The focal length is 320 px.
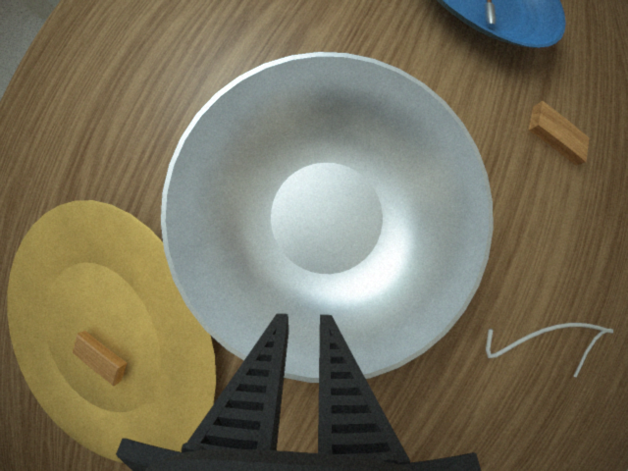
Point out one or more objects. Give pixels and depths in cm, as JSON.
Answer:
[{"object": "bowl", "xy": [328, 211], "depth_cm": 21.3}, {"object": "block", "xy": [99, 357], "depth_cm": 19.7}, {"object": "plug", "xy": [490, 14], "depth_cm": 20.5}, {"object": "plate", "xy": [122, 310], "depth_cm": 21.1}]

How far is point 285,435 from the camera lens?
213mm

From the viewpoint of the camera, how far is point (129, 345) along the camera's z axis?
211mm

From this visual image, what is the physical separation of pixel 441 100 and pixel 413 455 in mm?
267

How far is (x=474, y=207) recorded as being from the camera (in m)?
0.171

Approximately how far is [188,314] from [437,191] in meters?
0.185

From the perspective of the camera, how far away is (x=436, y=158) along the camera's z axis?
18.7 cm

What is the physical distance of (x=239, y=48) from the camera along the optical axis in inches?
8.68

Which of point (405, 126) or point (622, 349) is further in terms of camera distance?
point (622, 349)

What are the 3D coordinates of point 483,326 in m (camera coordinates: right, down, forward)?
(0.131, 0.070, 0.214)

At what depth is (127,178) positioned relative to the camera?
0.716 ft

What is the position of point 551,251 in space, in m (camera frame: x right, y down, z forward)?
(0.201, 0.014, 0.215)

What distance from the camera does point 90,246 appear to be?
20.8cm

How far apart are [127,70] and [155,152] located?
3.67 inches

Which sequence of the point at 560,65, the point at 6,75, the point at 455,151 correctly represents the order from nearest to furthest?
the point at 455,151, the point at 560,65, the point at 6,75

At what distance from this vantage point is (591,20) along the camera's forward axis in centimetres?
22.2

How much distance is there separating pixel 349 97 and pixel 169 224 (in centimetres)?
13.4
